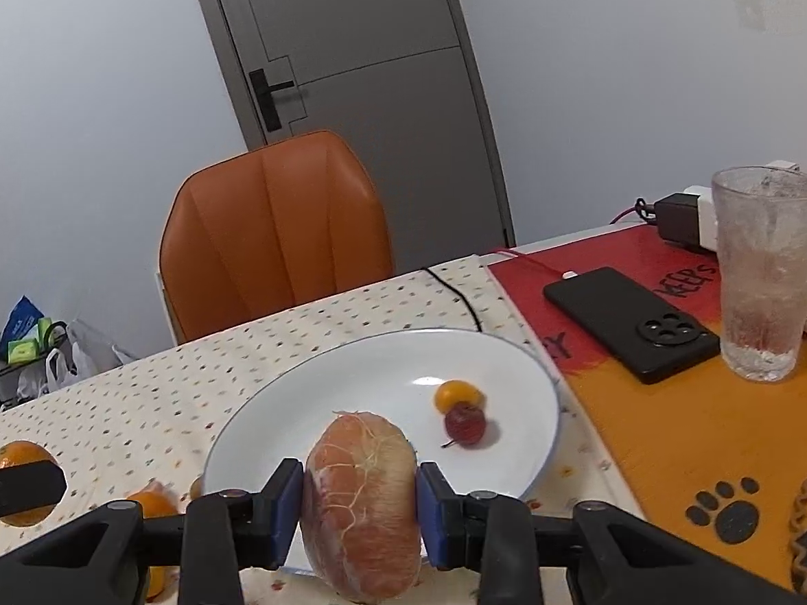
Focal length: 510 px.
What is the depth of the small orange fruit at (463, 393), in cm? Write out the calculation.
Actual size ≈ 2.9 cm
Endpoints: (434, 400), (480, 390)
Size in pixels = √((480 - 434)² + (400 - 390)²) = 47 px
Distance from the camera = focal length × actual size / size in pixels = 510 × 2.9 / 47 = 31.5 cm
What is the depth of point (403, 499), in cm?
11.9
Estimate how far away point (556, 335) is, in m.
0.387
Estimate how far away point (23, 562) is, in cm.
6.3
